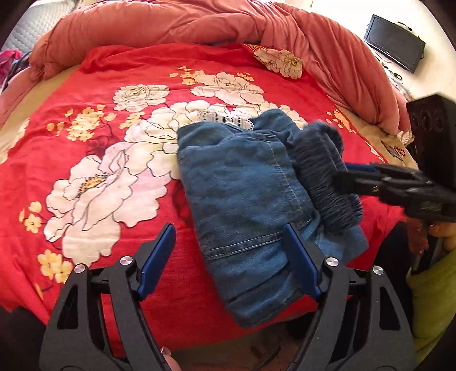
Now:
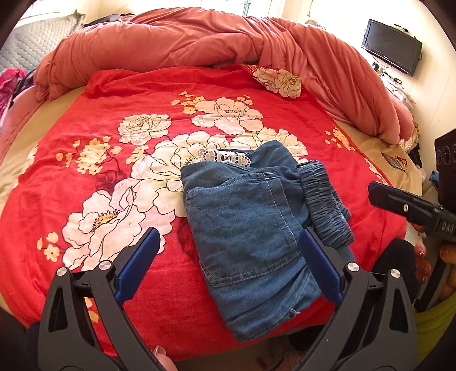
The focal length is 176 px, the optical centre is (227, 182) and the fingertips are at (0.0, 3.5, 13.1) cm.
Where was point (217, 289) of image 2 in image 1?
[212, 263]
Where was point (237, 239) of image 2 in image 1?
[235, 200]
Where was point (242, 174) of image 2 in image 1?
[241, 133]
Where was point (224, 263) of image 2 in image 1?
[218, 230]
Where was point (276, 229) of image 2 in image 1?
[279, 191]
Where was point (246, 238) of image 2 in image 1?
[245, 199]
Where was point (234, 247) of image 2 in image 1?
[231, 209]
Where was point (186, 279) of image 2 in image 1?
[180, 251]
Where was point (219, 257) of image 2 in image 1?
[213, 222]
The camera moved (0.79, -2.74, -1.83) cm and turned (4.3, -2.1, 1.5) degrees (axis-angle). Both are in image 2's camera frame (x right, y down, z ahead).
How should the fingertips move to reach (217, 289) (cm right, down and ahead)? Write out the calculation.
In image 1: (212, 263)
Lens distortion: too large to triangulate
Depth ≈ 12.8 cm
Right of the camera ≈ -0.8 cm
Down from the camera ≈ 9.1 cm
From the fingertips = (right, down, depth) − fingertips = (-0.8, 9.1, 12.8) − (0.0, 3.5, 13.1) = (-0.8, 5.6, -0.3) cm
Is that point where the fingertips would close? no
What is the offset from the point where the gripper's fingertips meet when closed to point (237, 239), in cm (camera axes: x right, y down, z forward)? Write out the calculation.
In image 1: (235, 200)
Lens distortion: too large to triangulate
Depth ≈ 14.4 cm
Right of the camera ≈ 0.9 cm
Down from the camera ≈ 4.9 cm
From the fingertips = (right, down, depth) − fingertips = (0.9, 4.9, 14.4) − (0.0, 3.5, 13.1) = (0.9, 1.4, 1.3) cm
Is that point where the fingertips would close? maybe
